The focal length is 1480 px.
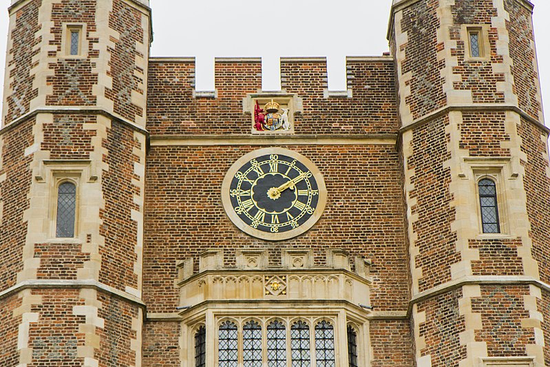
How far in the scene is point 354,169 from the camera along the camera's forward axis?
30406mm

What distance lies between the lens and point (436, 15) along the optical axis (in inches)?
1212

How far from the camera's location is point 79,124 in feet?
95.5

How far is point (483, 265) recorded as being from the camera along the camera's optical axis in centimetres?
2772

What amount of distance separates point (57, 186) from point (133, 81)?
3.08 metres

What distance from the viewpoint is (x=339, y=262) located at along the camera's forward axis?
28.8 meters

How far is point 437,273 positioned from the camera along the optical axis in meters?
28.1

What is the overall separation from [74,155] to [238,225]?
354 centimetres

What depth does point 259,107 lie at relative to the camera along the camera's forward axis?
3105cm

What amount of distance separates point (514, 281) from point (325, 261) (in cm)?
371

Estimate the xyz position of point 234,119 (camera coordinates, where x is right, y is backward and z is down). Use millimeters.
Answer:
(-844, -30859, -1331)

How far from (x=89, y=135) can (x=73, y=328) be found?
4.18m

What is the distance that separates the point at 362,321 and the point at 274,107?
5.21 m

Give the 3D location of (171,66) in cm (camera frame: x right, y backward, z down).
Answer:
(-219, -3155, -249)

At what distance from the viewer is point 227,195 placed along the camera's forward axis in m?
30.0

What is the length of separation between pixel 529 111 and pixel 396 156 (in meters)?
2.84

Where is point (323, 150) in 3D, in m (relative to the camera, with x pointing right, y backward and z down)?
(0.99, -30.56, -0.68)

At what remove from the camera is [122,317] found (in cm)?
2753
